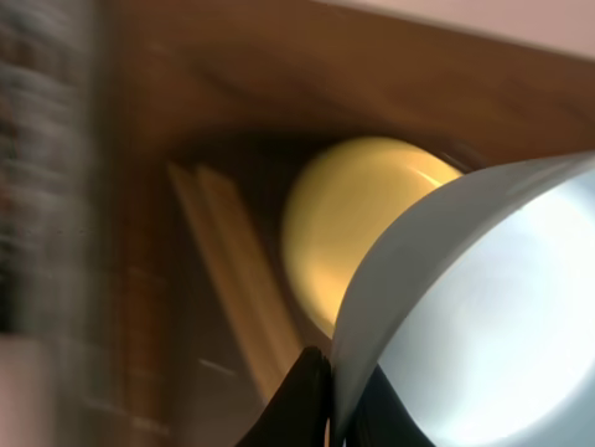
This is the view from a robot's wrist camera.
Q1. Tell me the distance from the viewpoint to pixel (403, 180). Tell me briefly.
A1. Measured from the camera, pixel (403, 180) is 13.9 in away.

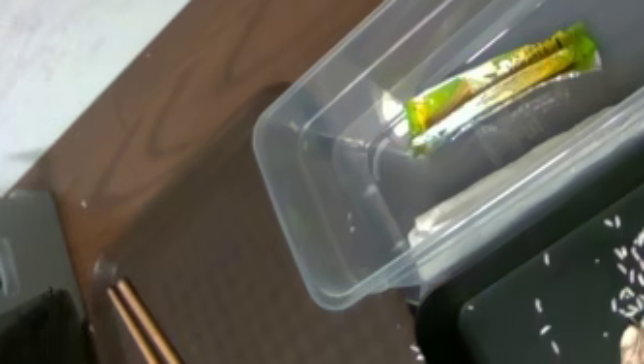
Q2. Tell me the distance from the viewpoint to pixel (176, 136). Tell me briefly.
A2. Measured from the camera, pixel (176, 136) is 23.6 in away.

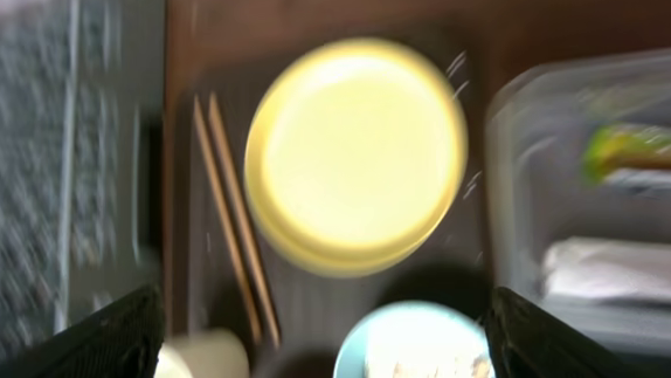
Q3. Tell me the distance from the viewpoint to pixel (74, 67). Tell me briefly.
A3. Measured from the camera, pixel (74, 67) is 12.7 in away.

